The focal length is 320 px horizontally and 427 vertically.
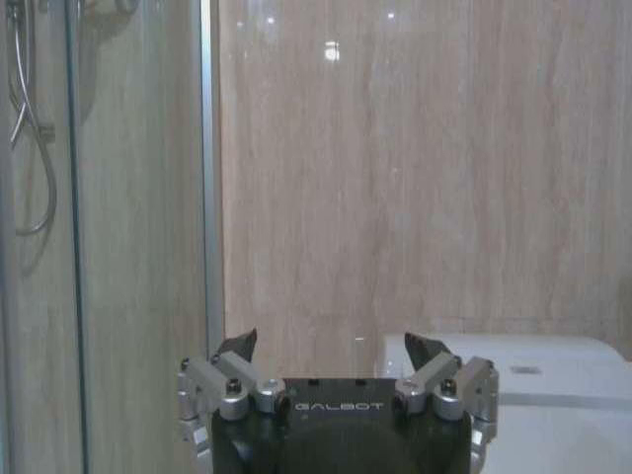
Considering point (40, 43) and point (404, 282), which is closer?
point (404, 282)

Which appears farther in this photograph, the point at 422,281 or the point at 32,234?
the point at 32,234

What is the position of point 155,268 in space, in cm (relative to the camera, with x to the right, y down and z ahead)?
(-38.1, 4.3, 74.0)

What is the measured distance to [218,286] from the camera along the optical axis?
30.88 inches

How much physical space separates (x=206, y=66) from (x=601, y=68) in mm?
879

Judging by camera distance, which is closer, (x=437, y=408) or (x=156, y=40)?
(x=437, y=408)

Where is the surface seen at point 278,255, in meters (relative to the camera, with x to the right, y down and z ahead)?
(-0.101, 0.023, 0.788)

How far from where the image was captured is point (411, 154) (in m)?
0.741

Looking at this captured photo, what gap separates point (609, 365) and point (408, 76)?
55.5cm

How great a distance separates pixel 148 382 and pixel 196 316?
14.1 centimetres

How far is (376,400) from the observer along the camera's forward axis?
135 mm

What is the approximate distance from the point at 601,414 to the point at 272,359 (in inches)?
24.30

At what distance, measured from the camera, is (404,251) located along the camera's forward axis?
2.471ft

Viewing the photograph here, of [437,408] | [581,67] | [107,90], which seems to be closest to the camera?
[437,408]

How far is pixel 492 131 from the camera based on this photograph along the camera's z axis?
2.363 ft

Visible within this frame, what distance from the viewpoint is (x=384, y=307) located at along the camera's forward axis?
76.4 centimetres

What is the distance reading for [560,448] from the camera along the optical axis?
1.287 ft

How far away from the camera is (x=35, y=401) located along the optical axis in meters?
0.856

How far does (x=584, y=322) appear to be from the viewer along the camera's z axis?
2.374ft

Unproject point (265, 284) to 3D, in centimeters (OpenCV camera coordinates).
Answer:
(-13.6, 7.7, 79.4)

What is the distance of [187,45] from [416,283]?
684 mm

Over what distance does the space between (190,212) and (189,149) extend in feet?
0.367

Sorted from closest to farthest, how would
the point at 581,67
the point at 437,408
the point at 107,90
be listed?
the point at 437,408
the point at 581,67
the point at 107,90
